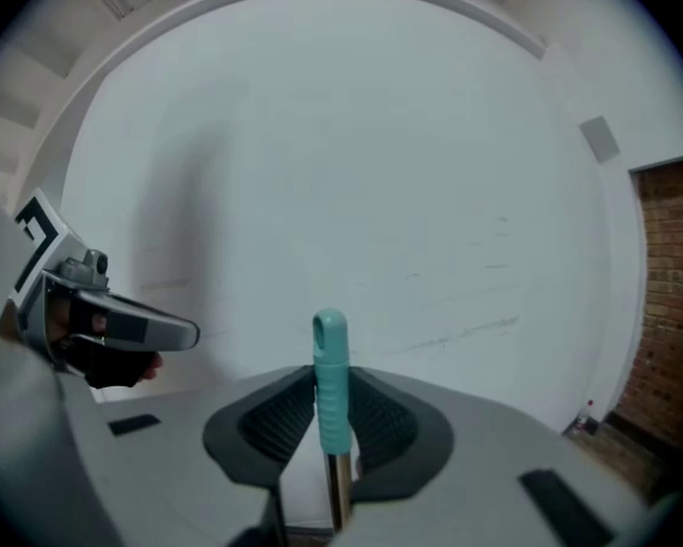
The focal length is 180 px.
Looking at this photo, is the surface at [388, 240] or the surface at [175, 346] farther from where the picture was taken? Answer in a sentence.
Comparing the surface at [175, 346] and the surface at [388, 240], the more distant object is the surface at [388, 240].

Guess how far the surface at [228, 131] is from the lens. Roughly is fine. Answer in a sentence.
The depth of the surface at [228, 131] is 244 millimeters.

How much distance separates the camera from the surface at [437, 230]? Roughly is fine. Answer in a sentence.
The camera depth at the surface at [437, 230] is 276 millimeters.

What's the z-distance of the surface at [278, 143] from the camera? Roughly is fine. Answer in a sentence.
Seen from the camera, the surface at [278, 143] lies at a depth of 253 millimeters.

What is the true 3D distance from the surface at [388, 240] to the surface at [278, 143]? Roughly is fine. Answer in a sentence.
Taking depth into account, the surface at [388, 240] and the surface at [278, 143] are 243 millimeters apart.

